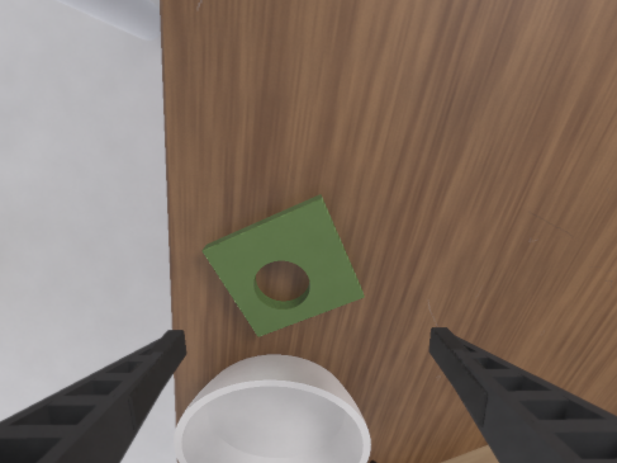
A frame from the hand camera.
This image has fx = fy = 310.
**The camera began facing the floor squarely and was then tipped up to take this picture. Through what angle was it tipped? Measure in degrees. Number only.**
21

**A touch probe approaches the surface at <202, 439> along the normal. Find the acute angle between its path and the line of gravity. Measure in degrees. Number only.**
69

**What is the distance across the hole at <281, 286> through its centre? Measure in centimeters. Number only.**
3

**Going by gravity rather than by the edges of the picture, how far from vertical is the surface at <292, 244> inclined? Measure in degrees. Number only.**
90

